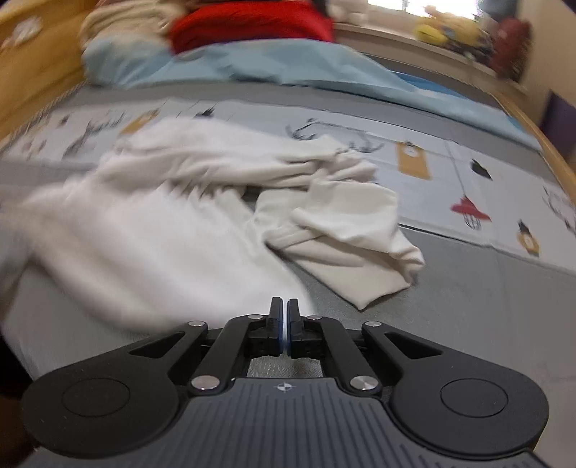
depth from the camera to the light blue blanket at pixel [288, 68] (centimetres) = 67.7
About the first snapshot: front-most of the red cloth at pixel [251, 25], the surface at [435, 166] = surface at [435, 166]
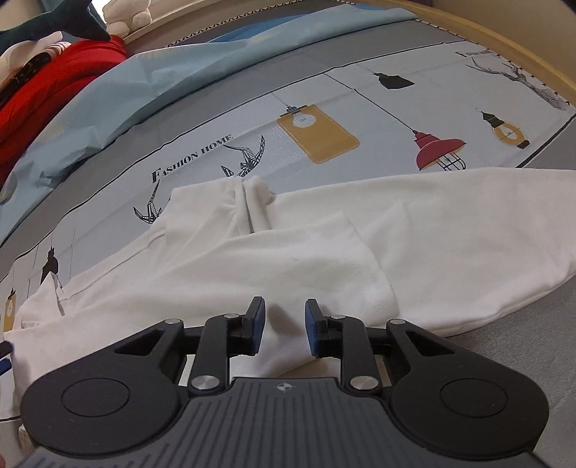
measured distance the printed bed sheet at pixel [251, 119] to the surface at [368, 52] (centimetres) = 29.9
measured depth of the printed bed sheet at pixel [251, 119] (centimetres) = 35.8
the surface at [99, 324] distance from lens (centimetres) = 22.9
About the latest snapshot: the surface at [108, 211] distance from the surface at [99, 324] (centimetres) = 18.2
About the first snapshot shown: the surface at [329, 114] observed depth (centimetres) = 56.1
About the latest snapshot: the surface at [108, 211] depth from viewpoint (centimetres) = 33.6
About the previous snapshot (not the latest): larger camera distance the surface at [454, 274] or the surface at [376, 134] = surface at [376, 134]
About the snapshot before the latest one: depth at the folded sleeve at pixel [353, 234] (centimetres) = 27.5
